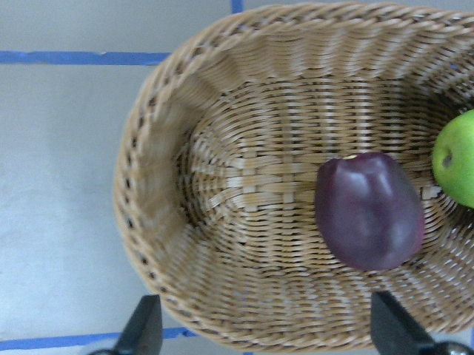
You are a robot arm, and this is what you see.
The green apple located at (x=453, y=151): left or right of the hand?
Right
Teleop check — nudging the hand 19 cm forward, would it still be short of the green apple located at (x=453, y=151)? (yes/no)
No
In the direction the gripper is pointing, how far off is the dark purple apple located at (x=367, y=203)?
~8 cm
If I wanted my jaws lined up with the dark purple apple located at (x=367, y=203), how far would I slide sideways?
Right 8 cm
